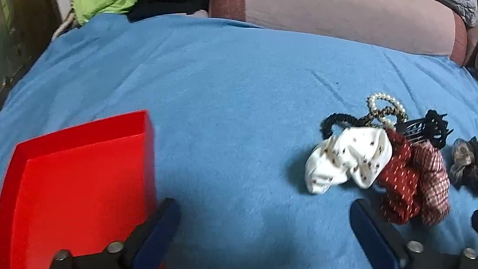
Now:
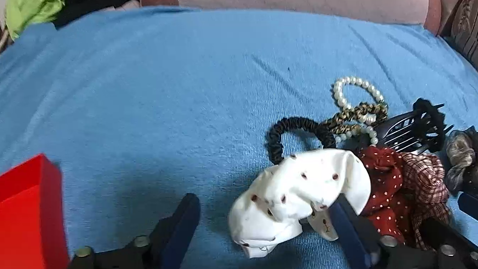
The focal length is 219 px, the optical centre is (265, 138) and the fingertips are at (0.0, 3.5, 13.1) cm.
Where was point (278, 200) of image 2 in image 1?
[340, 151]
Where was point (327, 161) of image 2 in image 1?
[367, 134]
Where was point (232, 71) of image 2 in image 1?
[296, 79]
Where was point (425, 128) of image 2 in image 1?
[432, 132]
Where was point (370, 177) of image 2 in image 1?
[392, 148]
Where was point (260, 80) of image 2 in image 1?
[317, 88]
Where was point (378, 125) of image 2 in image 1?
[398, 125]
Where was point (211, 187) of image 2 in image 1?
[284, 149]
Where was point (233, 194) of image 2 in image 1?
[301, 154]
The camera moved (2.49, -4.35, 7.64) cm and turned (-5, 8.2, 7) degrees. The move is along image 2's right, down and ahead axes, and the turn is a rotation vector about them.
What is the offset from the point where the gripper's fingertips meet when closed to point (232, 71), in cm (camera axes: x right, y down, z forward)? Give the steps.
Match in image 1: (296, 79)
Lens distortion: too large to triangulate
Depth by eye ≈ 23.5 cm
Right of the camera ≈ -3.7 cm
Down from the camera ≈ -7.6 cm
Offset = (right, down, depth) − fingertips = (-3.7, -7.6, 23.5) − (0.0, 3.5, 13.1) = (-3.7, -11.1, 10.4) cm
Between the fingers? no
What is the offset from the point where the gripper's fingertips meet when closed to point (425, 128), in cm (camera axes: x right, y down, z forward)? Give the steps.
Match in image 1: (432, 132)
Lens distortion: too large to triangulate
Depth by eye ≈ 16.2 cm
Right of the camera ≈ 14.7 cm
Down from the camera ≈ -1.0 cm
Offset = (right, down, depth) − fingertips = (14.7, -1.0, 16.2) − (0.0, 3.5, 13.1) = (14.7, -4.5, 3.1) cm
Between the fingers? no
